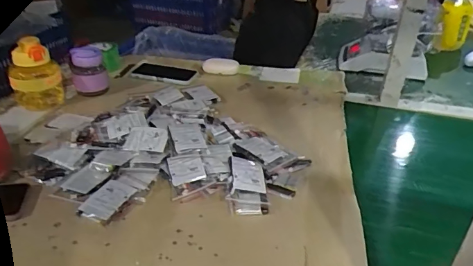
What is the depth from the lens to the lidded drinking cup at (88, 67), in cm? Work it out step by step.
Edges: (88, 45), (88, 96)
Real span across the line of sight ≈ 11.9 cm
Apparent span = 96 - 45 = 51 px
Focal length ≈ 400 px
Depth = focal length × real span / apparent span = 400 × 11.9 / 51 = 93.3 cm
